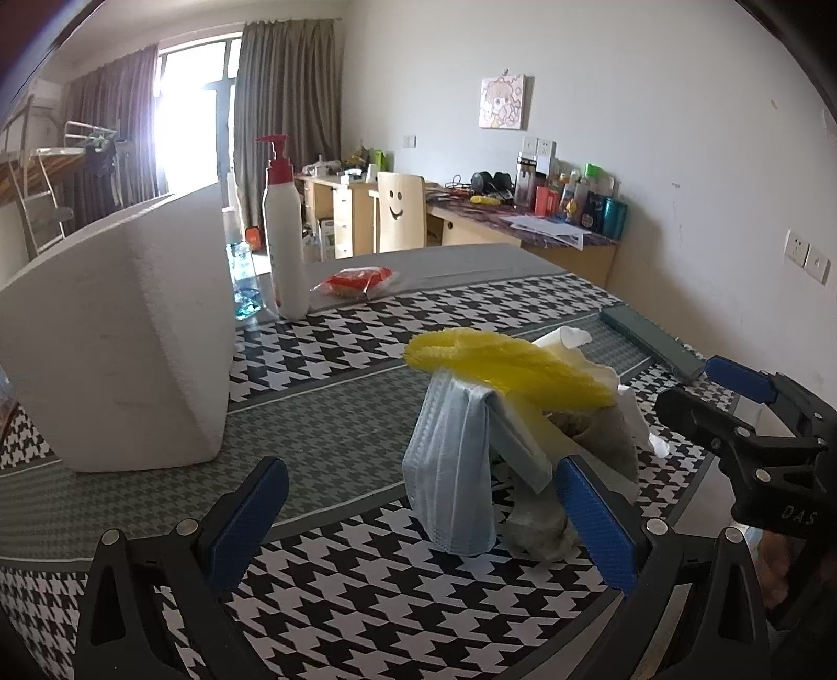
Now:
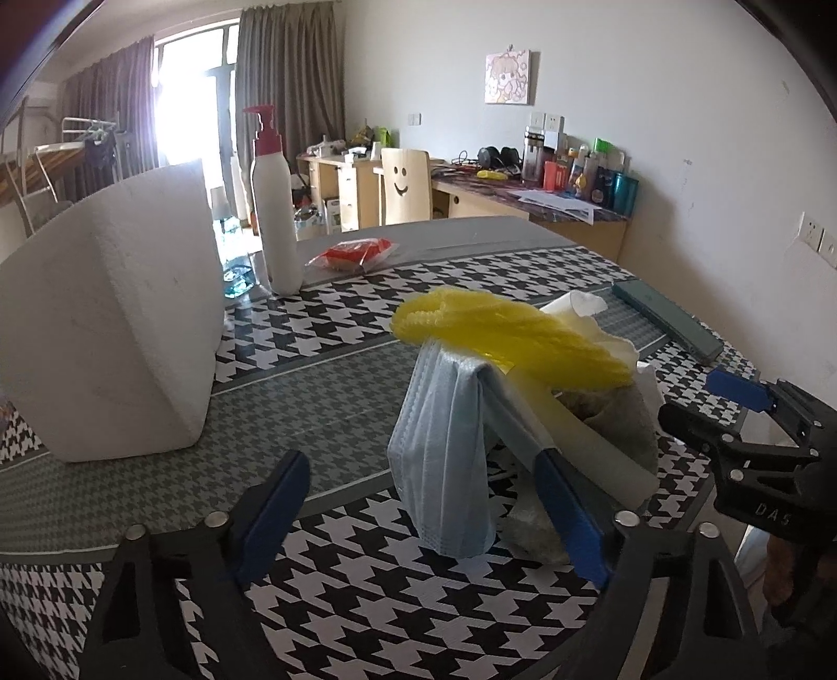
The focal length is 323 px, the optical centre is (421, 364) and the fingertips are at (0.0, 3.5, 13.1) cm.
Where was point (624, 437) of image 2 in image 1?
[608, 451]
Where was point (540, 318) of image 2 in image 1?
[534, 352]
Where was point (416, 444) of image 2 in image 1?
[430, 458]
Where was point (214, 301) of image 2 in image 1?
[228, 322]
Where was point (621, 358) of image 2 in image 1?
[604, 382]
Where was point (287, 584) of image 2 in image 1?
[310, 585]
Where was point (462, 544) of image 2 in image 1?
[469, 546]
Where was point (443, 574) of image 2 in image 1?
[451, 572]
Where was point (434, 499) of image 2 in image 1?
[446, 506]
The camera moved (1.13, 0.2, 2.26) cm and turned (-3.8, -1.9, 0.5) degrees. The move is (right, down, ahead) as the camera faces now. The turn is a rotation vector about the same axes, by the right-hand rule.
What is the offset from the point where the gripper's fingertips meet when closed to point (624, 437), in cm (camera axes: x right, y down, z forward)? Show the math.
In image 1: (608, 451)
Lens distortion: too large to triangulate
Depth ≈ 14.4 cm
Right of the camera ≈ 10.9 cm
Down from the camera ≈ 3.9 cm
Offset = (right, down, depth) − fingertips = (10.9, 3.9, 14.4) − (0.0, 3.5, 13.1) = (10.9, 0.4, 1.3) cm
Is that point where the fingertips would close? no
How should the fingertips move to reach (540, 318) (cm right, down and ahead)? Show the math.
In image 1: (534, 352)
Lens distortion: too large to triangulate
Depth ≈ 12.0 cm
Right of the camera ≈ 4.7 cm
Down from the camera ≈ -1.8 cm
Offset = (right, down, depth) − fingertips = (4.7, -1.8, 12.0) − (0.0, 3.5, 13.1) = (4.7, -5.3, -1.1) cm
Is that point where the fingertips would close? no
